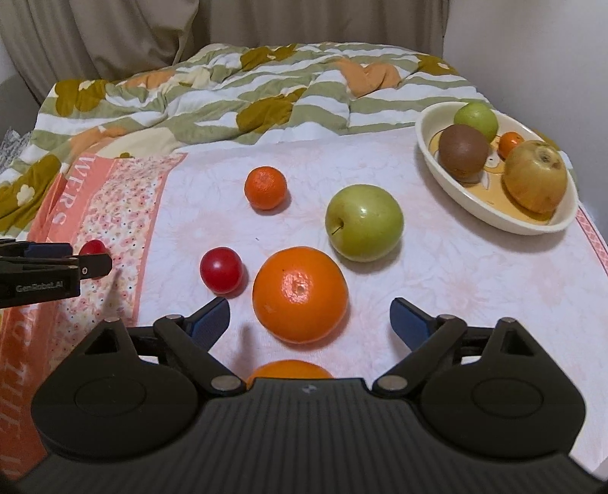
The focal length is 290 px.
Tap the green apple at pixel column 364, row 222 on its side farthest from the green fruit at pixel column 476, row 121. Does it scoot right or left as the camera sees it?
right
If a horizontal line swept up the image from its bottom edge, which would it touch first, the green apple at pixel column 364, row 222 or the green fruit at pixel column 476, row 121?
the green apple
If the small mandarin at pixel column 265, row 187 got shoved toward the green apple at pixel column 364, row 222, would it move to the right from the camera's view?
yes
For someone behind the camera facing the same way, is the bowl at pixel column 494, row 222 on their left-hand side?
no
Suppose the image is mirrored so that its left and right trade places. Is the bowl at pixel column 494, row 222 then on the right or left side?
left
